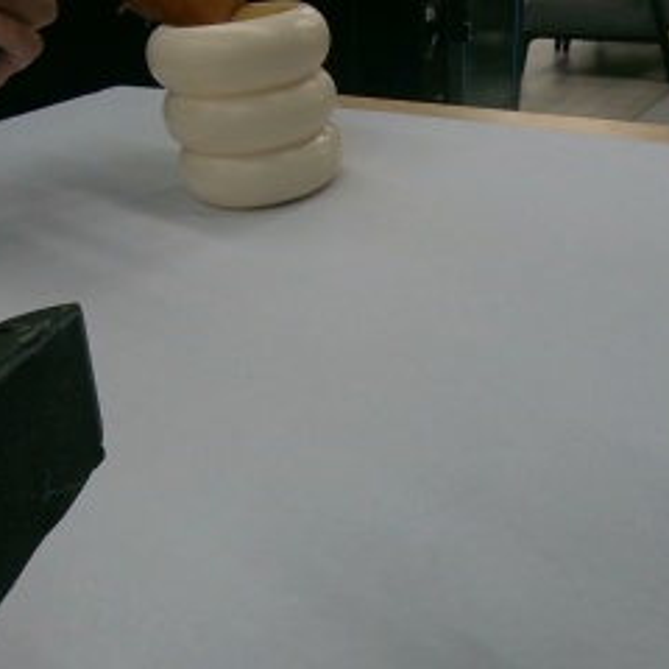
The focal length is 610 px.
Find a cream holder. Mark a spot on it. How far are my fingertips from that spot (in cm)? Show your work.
Where the fingertips would meet: pixel (400, 380), depth ~ 11.2 cm
Cream holder: pixel (241, 76), depth ~ 31.4 cm
Forward = object depth - fingertip depth = 31.4 - 11.2 = 20.2 cm
Right of the fingertips ~ -6.7 cm
Down from the fingertips ~ -14.3 cm
Distance = sqrt(forward**2 + right**2 + down**2) = sqrt(20.2**2 + (-6.7)**2 + (-14.3)**2) = 25.6 cm
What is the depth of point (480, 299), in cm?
25.7
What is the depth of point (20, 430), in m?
0.07
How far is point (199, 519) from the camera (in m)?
0.18
